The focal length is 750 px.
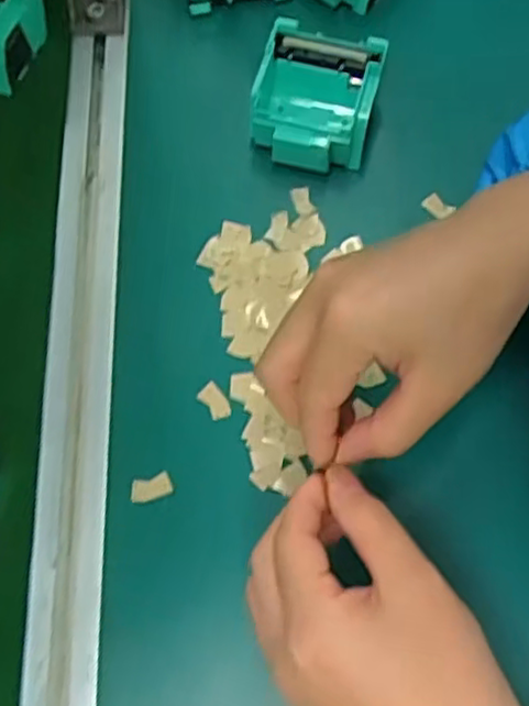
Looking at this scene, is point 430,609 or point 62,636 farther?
point 62,636

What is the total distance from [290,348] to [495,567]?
0.182 metres

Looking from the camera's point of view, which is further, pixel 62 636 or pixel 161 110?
pixel 161 110

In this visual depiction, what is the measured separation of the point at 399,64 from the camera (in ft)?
1.862

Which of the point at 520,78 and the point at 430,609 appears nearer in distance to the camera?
the point at 430,609

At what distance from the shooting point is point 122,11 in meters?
0.493

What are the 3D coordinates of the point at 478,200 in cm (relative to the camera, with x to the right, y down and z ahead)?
(9.6, -6.8, 32.6)

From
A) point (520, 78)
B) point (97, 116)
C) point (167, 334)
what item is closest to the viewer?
point (167, 334)

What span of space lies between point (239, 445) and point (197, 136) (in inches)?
7.79

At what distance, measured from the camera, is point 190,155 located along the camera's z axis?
468mm

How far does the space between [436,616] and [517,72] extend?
1.483 feet

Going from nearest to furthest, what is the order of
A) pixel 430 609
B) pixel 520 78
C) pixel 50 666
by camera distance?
pixel 430 609 < pixel 50 666 < pixel 520 78

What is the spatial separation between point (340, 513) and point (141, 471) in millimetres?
139

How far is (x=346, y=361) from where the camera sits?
0.967 ft

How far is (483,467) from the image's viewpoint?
41.4 centimetres

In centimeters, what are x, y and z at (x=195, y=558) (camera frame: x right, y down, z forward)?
(-3.7, 11.0, 41.7)

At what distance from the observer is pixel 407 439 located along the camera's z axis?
0.308m

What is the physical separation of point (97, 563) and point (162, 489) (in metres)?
0.048

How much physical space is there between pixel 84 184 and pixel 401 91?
0.920ft

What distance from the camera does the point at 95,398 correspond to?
1.387 feet

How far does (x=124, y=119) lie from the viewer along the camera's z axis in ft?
1.555

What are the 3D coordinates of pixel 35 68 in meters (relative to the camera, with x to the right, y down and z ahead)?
(-0.150, -0.187, 0.493)

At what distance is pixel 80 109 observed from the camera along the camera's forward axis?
485 millimetres
